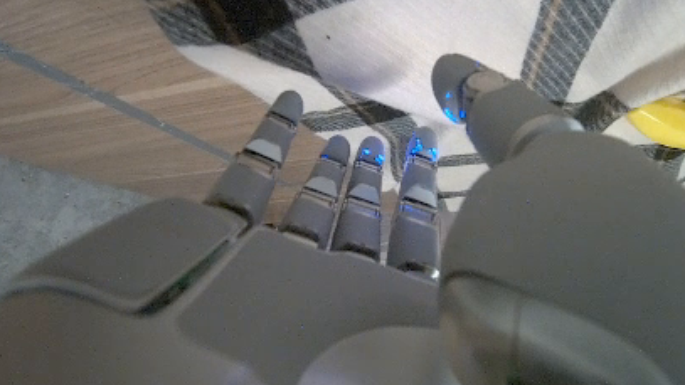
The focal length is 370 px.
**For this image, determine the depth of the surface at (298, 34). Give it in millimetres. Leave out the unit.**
197

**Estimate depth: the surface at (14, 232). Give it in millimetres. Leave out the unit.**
378

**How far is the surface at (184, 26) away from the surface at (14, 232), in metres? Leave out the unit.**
0.301

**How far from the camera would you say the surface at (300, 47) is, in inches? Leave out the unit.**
8.0

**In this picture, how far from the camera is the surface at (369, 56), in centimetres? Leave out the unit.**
21.2

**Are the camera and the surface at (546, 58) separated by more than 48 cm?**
no

